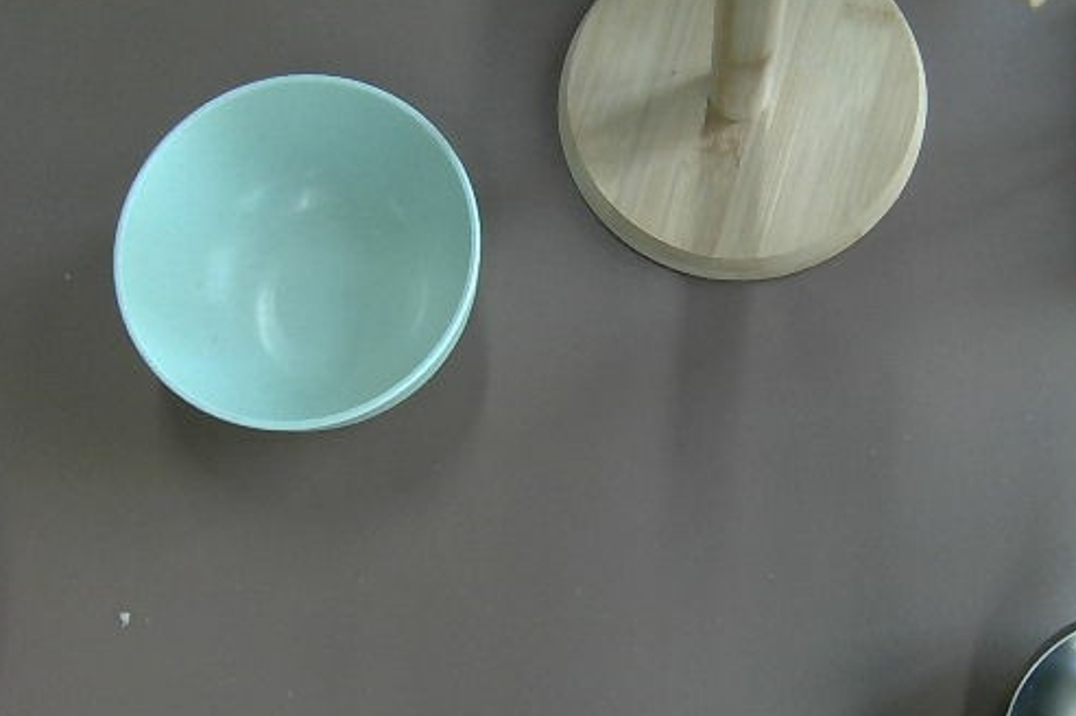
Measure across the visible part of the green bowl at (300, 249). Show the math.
Actual span ~ 13.3 cm
Edge pixels: (114, 252), (479, 252)
Span in the image = 479 - 114 = 365 px
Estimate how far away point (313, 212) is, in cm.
41.0
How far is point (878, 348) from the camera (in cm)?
40.5
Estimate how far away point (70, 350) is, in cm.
42.3
